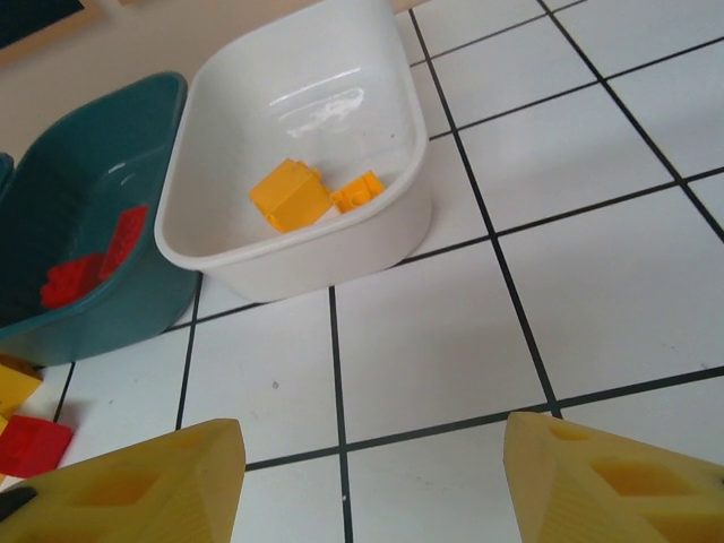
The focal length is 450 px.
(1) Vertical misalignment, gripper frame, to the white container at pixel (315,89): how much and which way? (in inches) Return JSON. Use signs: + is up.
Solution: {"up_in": 1.7}
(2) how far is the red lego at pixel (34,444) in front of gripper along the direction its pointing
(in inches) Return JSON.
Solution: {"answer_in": 4.6}
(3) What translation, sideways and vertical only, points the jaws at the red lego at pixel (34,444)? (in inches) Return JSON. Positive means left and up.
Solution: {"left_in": 7.6, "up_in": -5.1}
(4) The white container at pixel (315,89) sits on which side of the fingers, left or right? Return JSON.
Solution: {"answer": "left"}
